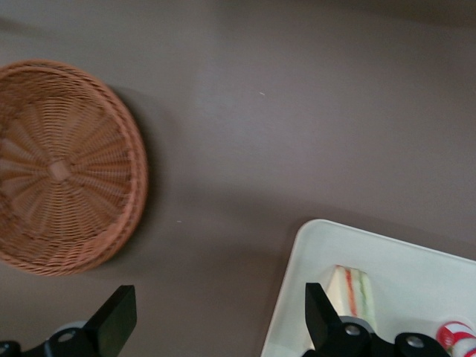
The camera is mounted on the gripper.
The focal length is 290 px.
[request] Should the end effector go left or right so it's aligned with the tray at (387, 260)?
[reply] Right
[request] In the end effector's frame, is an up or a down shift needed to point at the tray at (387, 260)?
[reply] Down
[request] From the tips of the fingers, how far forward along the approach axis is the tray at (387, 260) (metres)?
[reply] 0.230 m
